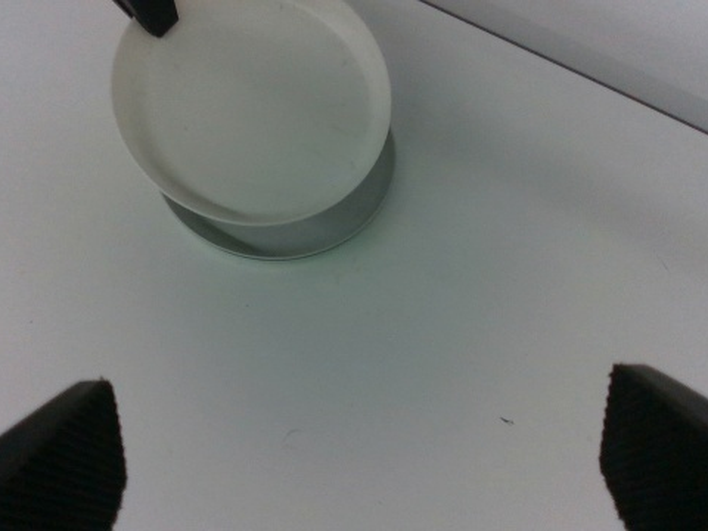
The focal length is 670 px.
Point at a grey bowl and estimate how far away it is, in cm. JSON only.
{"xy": [310, 238], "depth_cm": 49.7}
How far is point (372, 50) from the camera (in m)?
0.459
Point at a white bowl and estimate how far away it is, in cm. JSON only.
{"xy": [250, 111], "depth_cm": 45.9}
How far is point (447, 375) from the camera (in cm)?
46.6
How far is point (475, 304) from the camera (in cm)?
48.8
